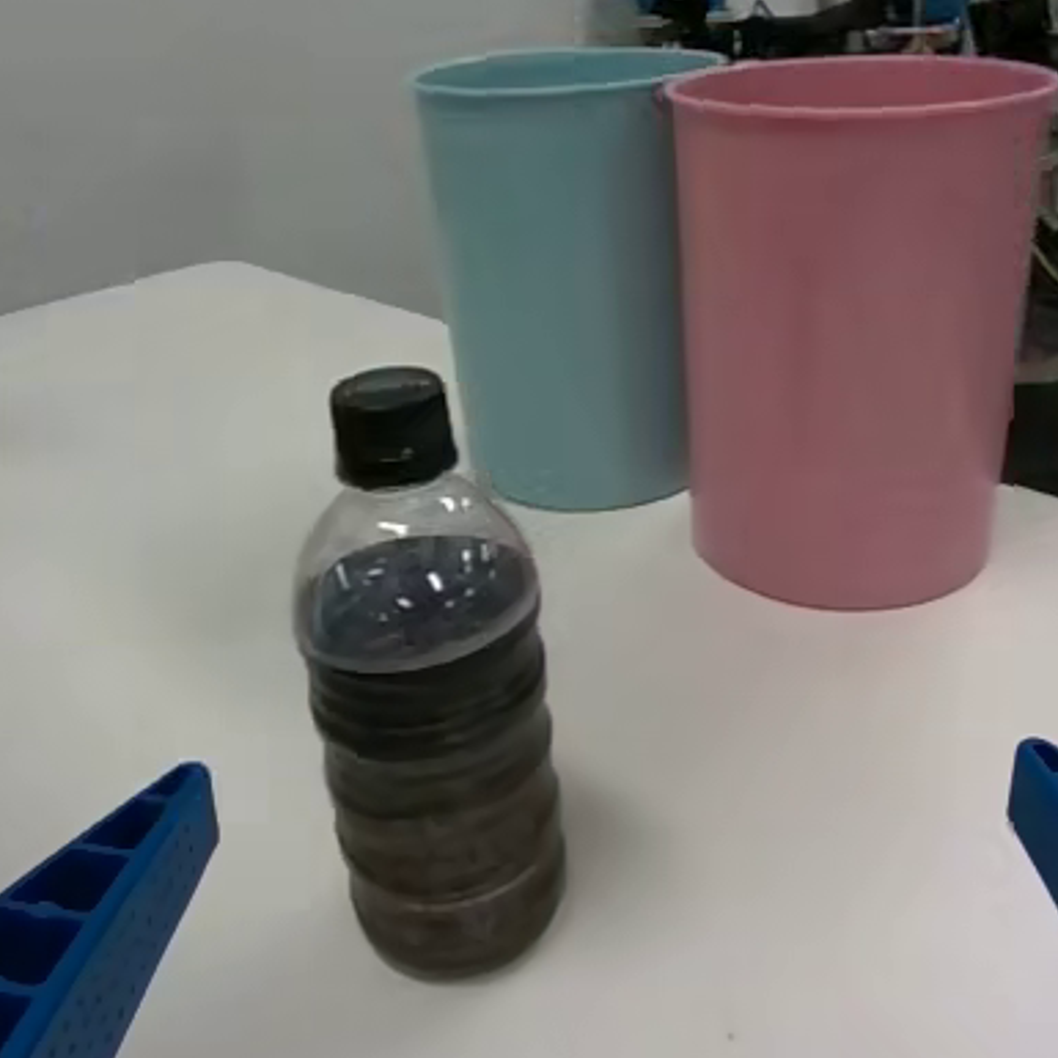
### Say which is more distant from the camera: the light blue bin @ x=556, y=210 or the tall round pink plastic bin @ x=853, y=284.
The light blue bin is further away.

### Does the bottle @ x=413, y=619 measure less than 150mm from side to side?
Yep.

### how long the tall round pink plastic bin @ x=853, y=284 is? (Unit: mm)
Maybe 265mm.

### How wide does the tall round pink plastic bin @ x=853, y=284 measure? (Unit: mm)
141mm, roughly.

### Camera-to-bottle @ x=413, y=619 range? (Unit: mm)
The bottle @ x=413, y=619 sits about 273mm away.

